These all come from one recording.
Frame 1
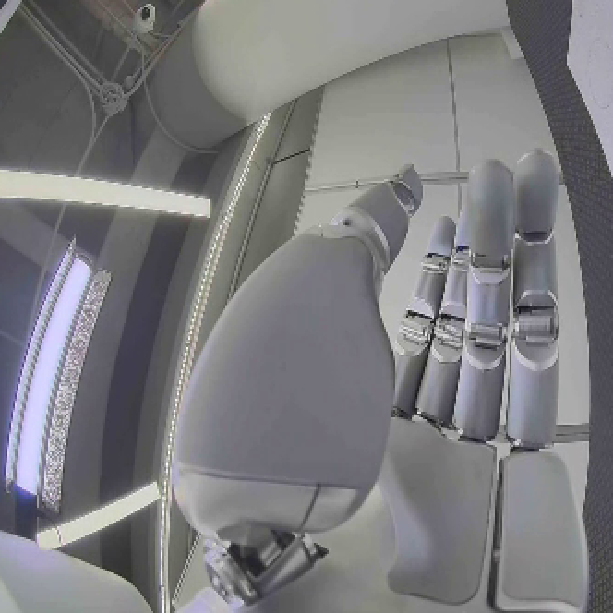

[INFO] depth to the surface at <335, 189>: 1.27 metres
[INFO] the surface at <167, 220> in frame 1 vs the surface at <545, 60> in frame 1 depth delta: 1.55 metres
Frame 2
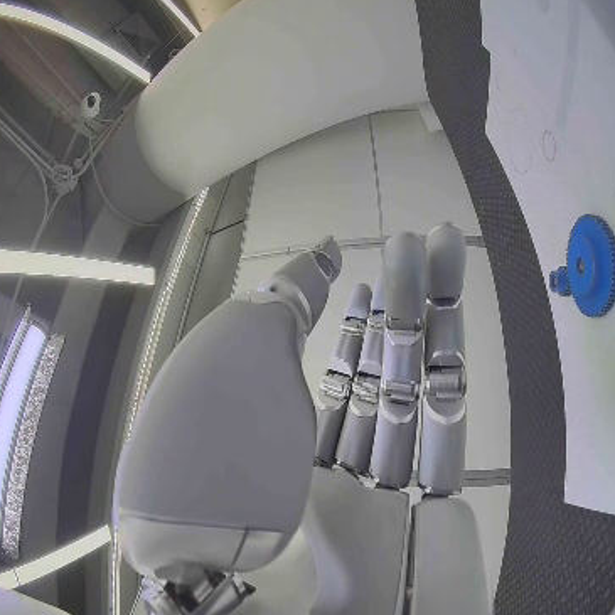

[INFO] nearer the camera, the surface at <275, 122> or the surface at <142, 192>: The surface at <275, 122>
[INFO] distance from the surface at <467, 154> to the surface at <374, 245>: 0.75 metres
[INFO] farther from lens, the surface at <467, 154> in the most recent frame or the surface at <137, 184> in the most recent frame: The surface at <137, 184> in the most recent frame
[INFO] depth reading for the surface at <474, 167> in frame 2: 0.34 metres
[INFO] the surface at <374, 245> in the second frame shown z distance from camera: 1.10 metres
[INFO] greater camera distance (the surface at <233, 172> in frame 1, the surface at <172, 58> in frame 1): The surface at <233, 172> in frame 1
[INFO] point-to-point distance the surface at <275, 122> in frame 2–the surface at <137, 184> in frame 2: 1.09 metres
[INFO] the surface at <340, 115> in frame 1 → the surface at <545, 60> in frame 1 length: 1.34 metres
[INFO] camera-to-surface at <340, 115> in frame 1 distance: 1.36 metres
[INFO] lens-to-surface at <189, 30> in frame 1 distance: 1.00 metres
